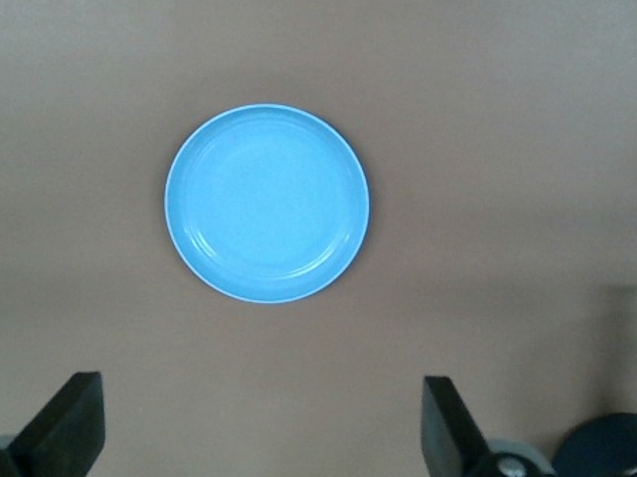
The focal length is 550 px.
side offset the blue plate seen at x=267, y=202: 22 mm left.
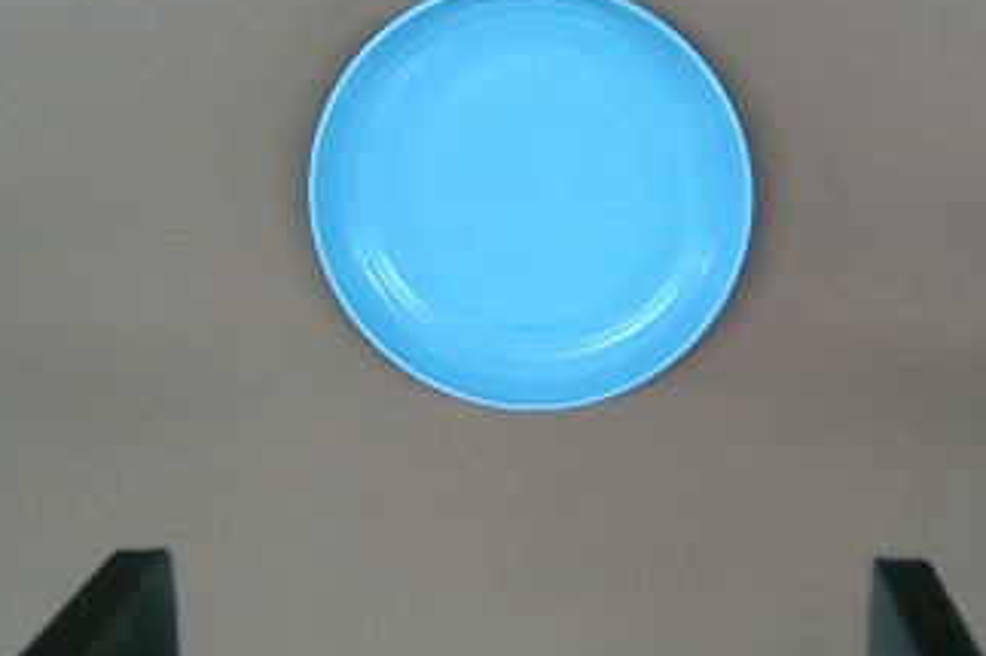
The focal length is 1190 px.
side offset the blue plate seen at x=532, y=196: 22 mm left.
